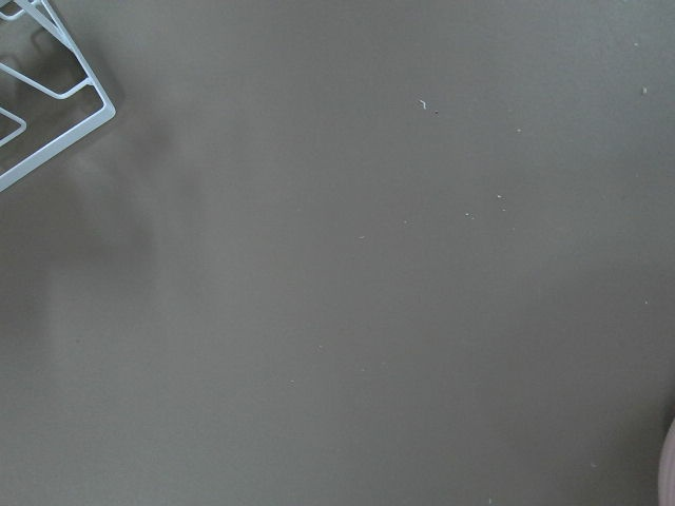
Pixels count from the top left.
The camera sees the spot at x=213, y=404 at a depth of 34 cm.
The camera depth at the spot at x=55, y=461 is 34 cm.
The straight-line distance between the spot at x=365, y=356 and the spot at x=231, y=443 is 11 cm.
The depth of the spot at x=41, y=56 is 37 cm.
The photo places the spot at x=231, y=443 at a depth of 33 cm.
